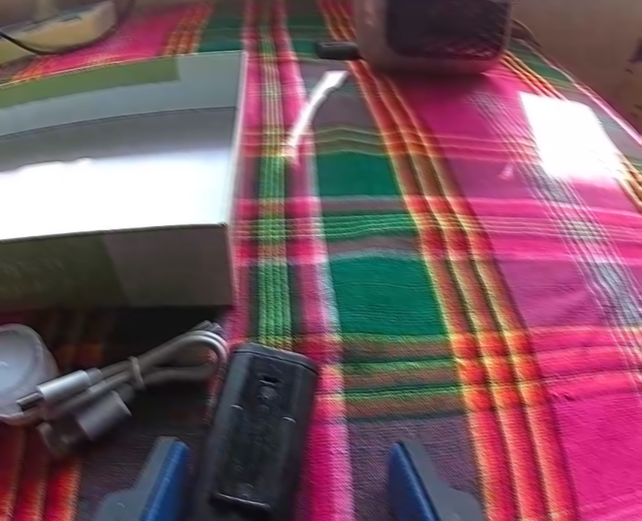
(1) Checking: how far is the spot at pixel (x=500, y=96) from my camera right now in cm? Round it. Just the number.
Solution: 31
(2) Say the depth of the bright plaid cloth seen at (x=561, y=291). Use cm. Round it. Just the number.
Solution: 17
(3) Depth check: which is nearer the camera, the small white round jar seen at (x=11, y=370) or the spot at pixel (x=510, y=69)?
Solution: small white round jar seen at (x=11, y=370)
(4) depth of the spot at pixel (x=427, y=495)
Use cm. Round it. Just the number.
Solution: 9
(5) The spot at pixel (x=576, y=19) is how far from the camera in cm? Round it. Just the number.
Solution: 51
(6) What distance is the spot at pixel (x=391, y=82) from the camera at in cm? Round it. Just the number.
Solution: 31
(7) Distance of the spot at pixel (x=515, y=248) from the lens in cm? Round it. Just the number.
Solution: 19
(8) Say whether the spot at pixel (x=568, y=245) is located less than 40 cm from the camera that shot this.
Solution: Yes.
